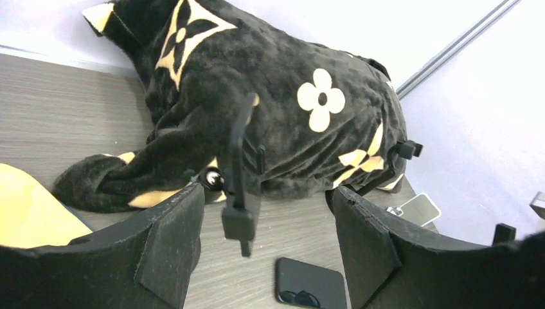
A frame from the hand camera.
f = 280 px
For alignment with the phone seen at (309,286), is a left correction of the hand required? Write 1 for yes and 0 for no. 0
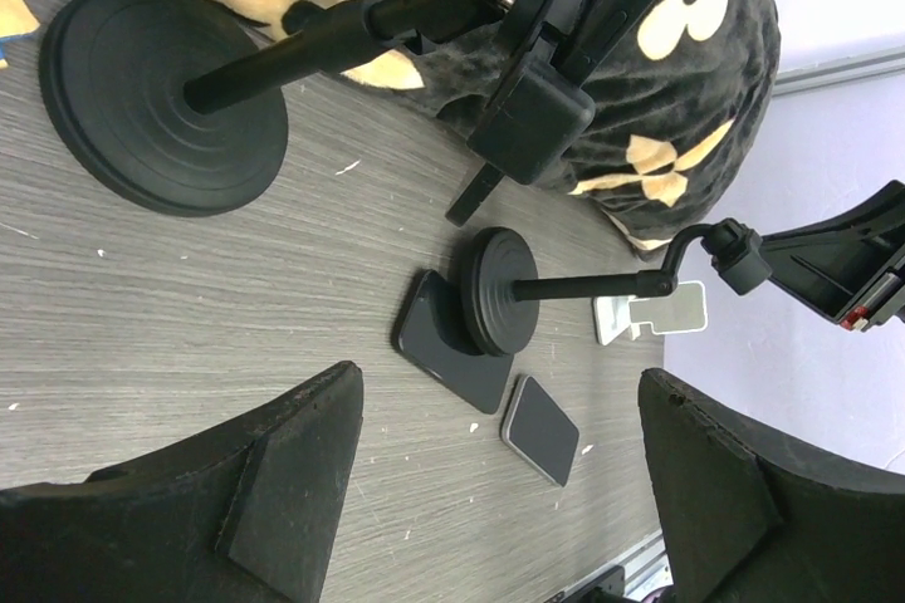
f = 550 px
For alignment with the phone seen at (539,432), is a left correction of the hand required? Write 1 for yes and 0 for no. 0
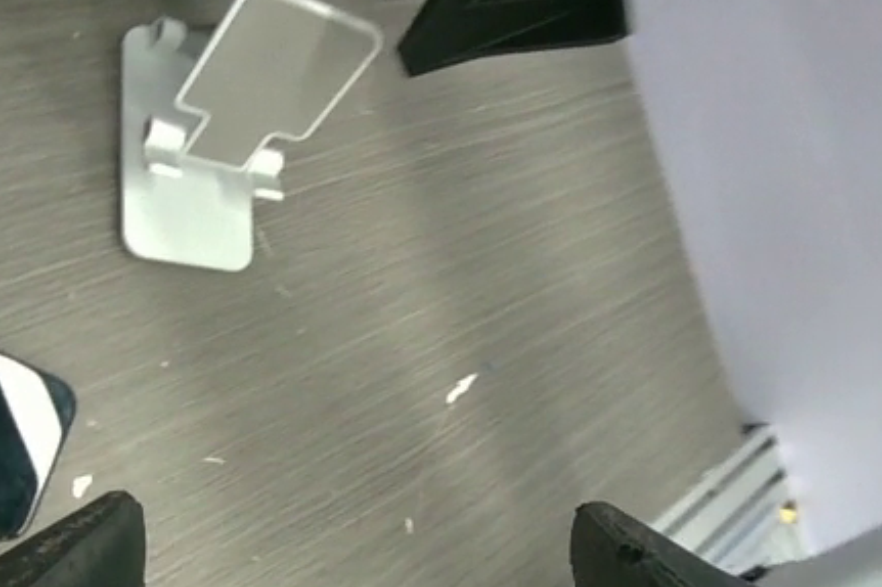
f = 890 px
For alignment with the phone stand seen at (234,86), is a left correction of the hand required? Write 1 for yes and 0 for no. 1
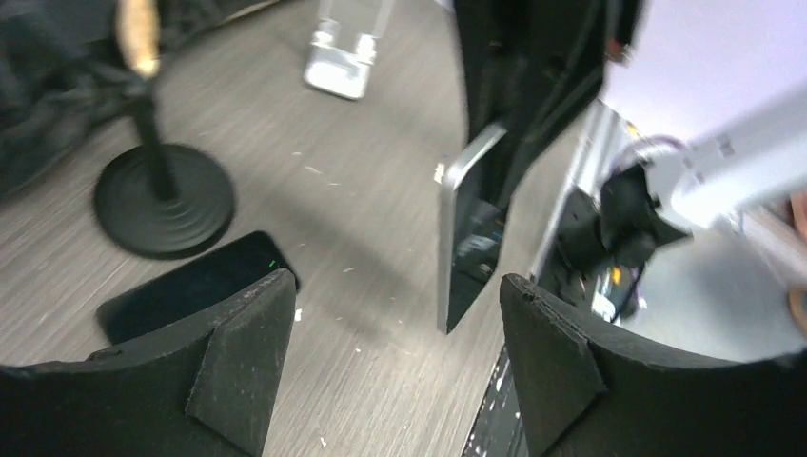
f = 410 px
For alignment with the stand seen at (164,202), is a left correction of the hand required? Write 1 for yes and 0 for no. 1
